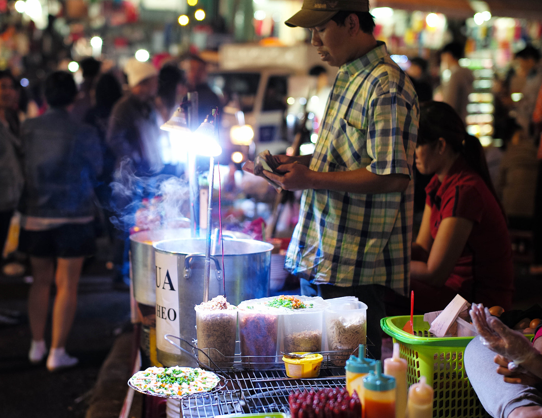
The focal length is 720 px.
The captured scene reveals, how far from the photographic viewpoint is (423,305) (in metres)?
3.64

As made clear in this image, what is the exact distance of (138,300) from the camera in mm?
3703

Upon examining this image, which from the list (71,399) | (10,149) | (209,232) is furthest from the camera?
(10,149)

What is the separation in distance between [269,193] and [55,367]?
3.62 metres

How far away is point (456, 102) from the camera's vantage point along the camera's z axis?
895cm

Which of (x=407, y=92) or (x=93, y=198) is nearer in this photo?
(x=407, y=92)

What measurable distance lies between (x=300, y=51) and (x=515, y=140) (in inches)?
218

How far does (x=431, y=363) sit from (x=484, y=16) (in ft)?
69.7

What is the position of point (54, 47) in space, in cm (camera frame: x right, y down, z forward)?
(-635, -475, 2102)

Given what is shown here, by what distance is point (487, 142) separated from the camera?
16.7 metres

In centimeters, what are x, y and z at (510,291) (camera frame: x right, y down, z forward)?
(121, 42, 370)

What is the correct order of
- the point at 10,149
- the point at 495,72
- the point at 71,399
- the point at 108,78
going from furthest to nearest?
the point at 495,72, the point at 108,78, the point at 10,149, the point at 71,399

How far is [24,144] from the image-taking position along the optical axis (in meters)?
5.47

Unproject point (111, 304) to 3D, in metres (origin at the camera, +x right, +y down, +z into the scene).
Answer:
(-1.61, 0.96, 7.32)

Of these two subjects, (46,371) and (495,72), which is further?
(495,72)

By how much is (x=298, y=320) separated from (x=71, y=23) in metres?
25.0

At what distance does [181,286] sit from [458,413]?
1191 millimetres

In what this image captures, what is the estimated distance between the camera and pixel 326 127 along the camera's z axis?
3.20 m

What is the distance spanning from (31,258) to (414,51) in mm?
16256

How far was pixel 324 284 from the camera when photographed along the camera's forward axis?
314 centimetres

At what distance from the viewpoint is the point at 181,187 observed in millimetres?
4642

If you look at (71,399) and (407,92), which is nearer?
(407,92)

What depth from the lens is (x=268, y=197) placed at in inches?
341
